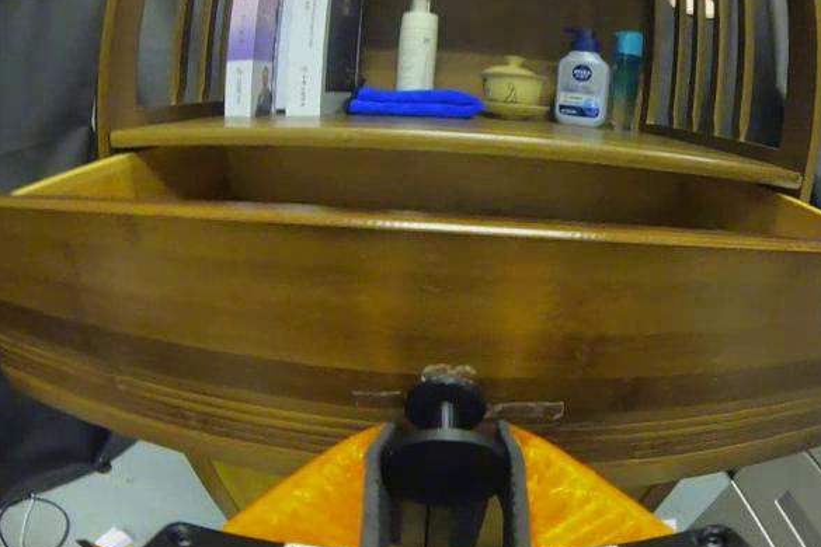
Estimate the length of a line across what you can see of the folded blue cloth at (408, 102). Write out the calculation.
Actual size ≈ 13.3 cm
Endpoints: (348, 102), (482, 104)
Size in the image = √((482 - 348)² + (104 - 102)²) = 134 px
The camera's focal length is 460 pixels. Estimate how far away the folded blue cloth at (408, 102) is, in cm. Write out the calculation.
Distance from the camera = focal length × actual size / size in the image = 460 × 13.3 / 134 = 45.7 cm
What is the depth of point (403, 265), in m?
0.127
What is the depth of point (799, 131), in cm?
27.1
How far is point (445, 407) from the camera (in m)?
0.130
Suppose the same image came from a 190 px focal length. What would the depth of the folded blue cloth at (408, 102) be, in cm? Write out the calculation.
Distance from the camera = focal length × actual size / size in the image = 190 × 13.3 / 134 = 18.9 cm
